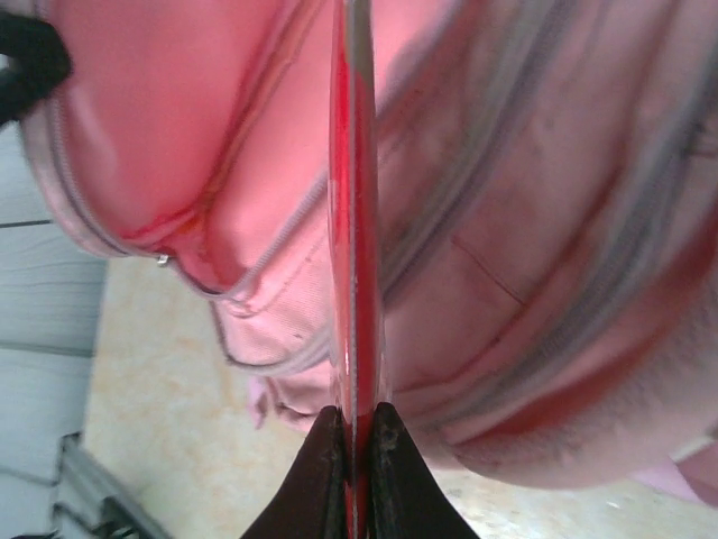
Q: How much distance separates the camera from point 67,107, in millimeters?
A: Maybe 143 millimeters.
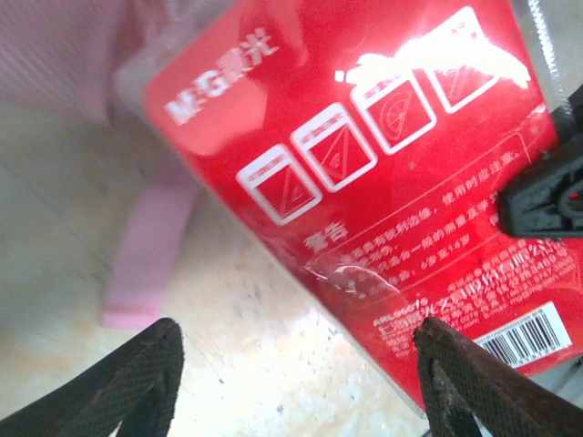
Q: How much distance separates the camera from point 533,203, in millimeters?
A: Maybe 98 millimeters.
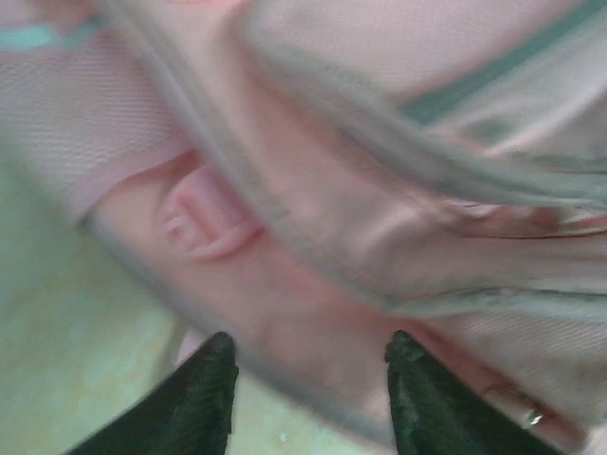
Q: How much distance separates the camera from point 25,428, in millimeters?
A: Maybe 163 millimeters.
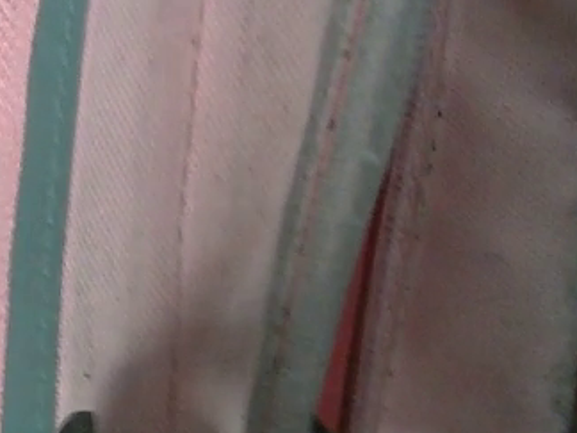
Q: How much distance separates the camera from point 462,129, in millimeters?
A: Maybe 126 millimeters.
